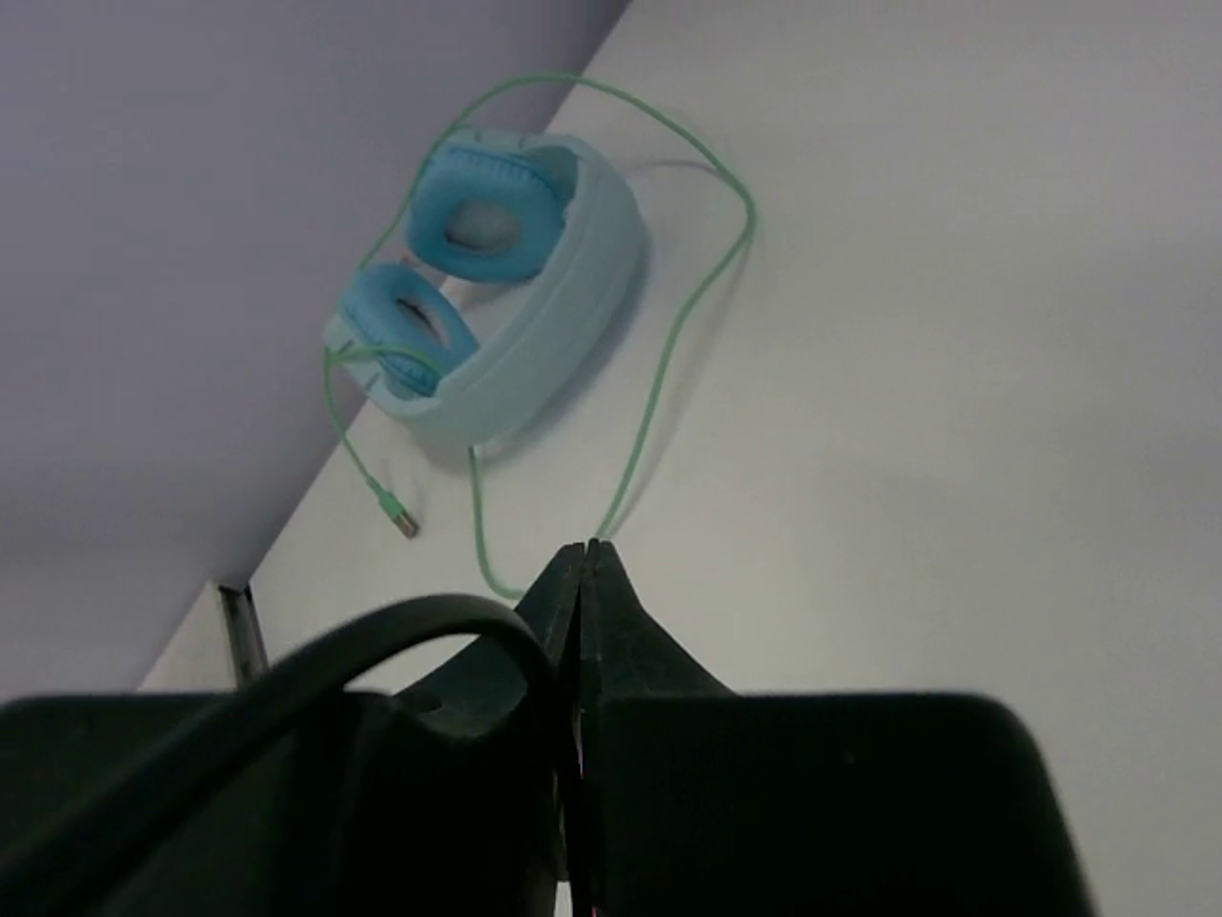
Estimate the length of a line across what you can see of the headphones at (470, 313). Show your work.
Physical size ≈ 17.3 cm
Opposite edges: (400, 419), (584, 143)
Apparent size = sqrt((584 - 400)^2 + (419 - 143)^2) = 332 px
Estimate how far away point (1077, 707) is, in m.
0.178
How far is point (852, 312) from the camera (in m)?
0.283
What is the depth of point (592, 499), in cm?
34.3
